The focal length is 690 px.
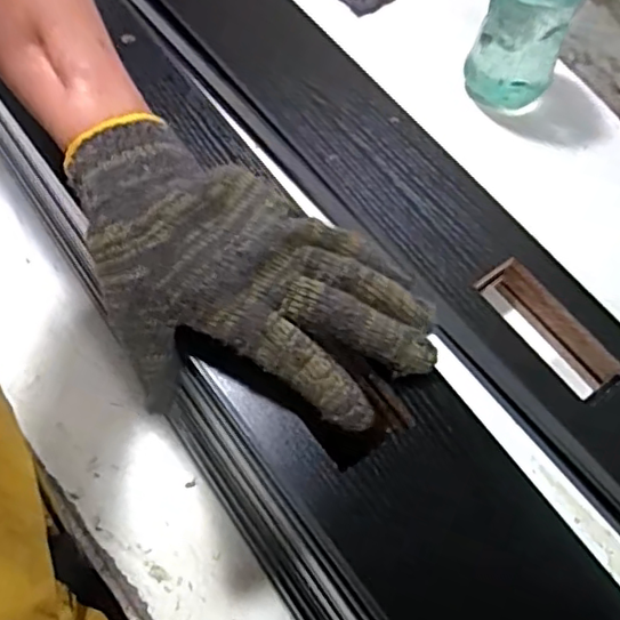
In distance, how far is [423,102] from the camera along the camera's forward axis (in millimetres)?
728

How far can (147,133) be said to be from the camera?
0.34m

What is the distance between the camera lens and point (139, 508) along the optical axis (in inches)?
19.25

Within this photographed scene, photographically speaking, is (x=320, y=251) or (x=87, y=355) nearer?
(x=320, y=251)

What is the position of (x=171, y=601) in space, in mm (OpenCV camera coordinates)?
(-98, 205, 458)

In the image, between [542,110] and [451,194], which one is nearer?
[451,194]

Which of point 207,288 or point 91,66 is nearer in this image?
point 207,288

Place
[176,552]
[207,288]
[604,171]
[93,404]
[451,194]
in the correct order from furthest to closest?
[604,171], [451,194], [93,404], [176,552], [207,288]

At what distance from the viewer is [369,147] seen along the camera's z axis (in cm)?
60.9

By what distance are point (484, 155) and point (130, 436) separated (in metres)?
0.42

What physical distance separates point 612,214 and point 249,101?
342 mm

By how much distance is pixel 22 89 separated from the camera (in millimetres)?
352

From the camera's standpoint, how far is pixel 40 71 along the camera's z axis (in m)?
0.35

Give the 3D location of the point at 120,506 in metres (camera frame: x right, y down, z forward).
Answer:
(-0.139, 0.144, 0.489)

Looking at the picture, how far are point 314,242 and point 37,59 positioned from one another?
0.15m

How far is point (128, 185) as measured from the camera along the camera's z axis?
0.32 metres

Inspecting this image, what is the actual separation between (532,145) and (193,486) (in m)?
0.45

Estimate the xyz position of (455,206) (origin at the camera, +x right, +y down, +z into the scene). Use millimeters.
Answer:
(118, -81, 580)

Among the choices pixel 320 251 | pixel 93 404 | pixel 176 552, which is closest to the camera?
pixel 320 251

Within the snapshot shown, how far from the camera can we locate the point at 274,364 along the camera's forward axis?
0.31 metres

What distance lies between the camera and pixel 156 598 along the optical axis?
1.503 ft

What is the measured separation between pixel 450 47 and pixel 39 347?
0.51m

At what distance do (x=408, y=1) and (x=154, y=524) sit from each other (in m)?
0.60
